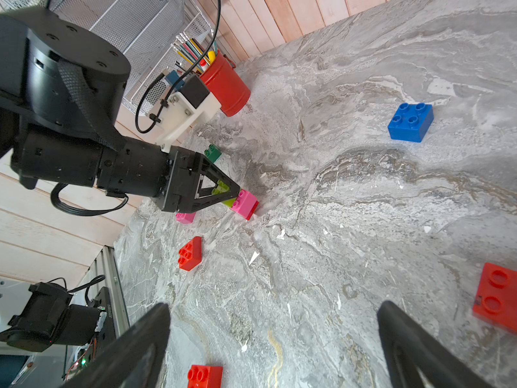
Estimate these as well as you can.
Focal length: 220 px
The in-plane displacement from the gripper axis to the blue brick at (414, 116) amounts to 142 mm right and 52 mm up.
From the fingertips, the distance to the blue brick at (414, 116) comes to 230 mm.
